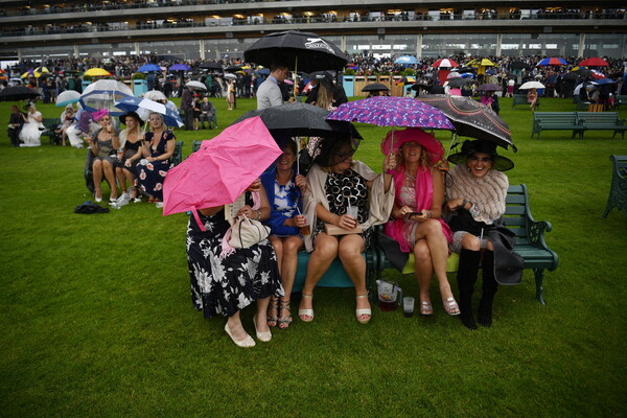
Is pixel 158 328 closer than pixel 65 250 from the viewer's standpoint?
Yes

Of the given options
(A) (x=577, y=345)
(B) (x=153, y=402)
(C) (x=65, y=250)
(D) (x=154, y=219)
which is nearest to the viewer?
(B) (x=153, y=402)

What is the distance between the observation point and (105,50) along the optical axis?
5881cm

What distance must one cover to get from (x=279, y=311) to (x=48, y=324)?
78.3 inches

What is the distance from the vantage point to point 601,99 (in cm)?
1878

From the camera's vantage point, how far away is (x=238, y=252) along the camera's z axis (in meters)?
3.39

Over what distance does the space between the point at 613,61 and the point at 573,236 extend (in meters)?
46.9

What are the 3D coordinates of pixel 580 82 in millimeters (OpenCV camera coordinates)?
(15129, -7194, 24609)

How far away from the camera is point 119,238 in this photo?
19.0 feet

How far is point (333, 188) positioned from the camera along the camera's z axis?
397 centimetres

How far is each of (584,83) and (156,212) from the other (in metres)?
21.6

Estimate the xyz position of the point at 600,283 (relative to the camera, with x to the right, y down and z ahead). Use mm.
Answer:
(2918, 760, 4418)

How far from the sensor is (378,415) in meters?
2.77

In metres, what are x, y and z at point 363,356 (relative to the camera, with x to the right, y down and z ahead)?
(0.38, 1.13, 3.33)

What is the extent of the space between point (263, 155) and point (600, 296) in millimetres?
3512

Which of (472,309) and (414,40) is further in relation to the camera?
(414,40)

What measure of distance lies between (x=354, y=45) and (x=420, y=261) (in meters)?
53.1

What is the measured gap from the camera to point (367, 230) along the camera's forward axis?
4.02 metres

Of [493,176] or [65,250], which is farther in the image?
[65,250]

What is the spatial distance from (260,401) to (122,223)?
444 centimetres

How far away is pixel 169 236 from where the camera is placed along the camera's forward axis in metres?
5.89

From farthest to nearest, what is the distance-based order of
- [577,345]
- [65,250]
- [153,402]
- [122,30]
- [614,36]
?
1. [122,30]
2. [614,36]
3. [65,250]
4. [577,345]
5. [153,402]

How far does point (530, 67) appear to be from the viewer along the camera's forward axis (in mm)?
36156
